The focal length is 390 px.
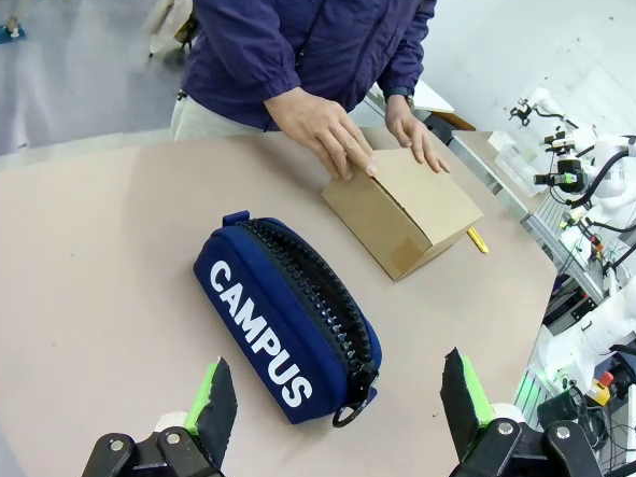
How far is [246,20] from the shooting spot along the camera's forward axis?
47.7 centimetres

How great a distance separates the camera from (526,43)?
2.727m

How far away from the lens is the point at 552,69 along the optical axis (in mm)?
2676

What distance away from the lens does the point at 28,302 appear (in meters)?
0.282

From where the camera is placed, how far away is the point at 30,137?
136.0 cm

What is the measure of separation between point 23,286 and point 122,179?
0.189m

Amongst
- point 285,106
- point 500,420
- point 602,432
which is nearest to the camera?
point 500,420

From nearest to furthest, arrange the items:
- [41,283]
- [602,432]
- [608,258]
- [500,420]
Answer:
1. [500,420]
2. [41,283]
3. [602,432]
4. [608,258]

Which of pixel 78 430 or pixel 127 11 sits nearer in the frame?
pixel 78 430

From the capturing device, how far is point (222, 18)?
48.1 centimetres

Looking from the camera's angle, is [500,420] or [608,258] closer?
[500,420]

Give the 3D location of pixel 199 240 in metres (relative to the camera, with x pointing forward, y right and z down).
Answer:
(0.434, -0.136, 0.002)

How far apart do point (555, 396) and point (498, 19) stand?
3.247 meters

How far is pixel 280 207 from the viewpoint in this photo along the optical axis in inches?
21.46

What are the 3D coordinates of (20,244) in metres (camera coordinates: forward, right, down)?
(0.309, -0.296, 0.004)

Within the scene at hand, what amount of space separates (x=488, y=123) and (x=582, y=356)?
2.859 m

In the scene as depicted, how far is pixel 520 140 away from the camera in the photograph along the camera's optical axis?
305.2 cm

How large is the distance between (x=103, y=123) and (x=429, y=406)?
1.875 metres

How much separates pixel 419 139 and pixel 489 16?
3.075 metres

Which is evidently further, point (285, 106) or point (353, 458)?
point (285, 106)

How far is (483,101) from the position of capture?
312.6 centimetres

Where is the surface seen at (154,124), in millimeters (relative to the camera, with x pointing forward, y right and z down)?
(1848, -847, -598)

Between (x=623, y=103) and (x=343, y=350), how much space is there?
3492mm
